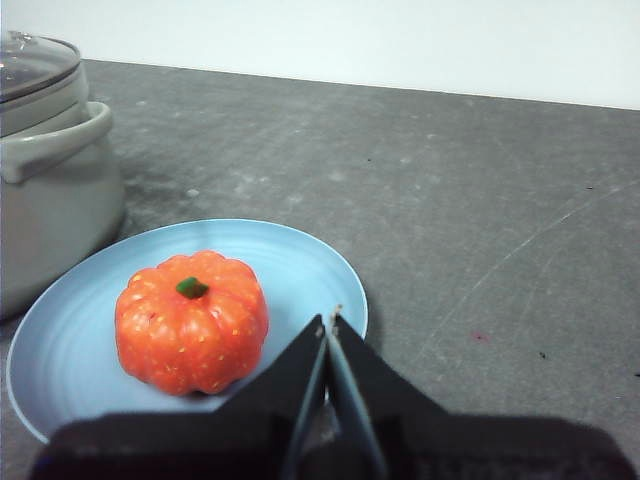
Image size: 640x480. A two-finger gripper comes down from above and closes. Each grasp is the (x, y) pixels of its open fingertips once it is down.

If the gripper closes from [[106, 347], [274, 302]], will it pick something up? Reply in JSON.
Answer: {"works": true}

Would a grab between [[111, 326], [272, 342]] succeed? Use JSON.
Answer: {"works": true}

